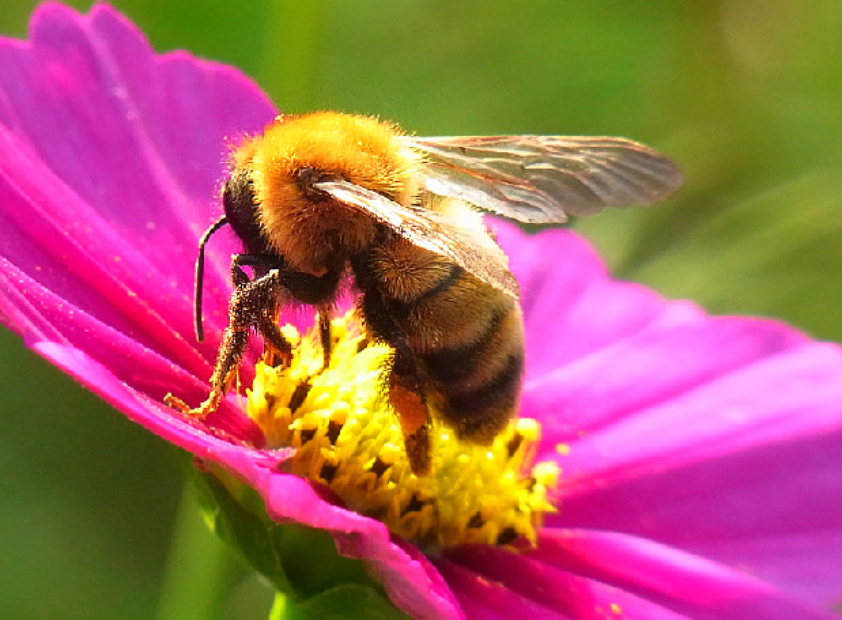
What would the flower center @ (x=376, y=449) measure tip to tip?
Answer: That's around 1.4 centimetres.
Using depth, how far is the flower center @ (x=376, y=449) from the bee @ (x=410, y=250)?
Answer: Around 1.0 centimetres, point to point.
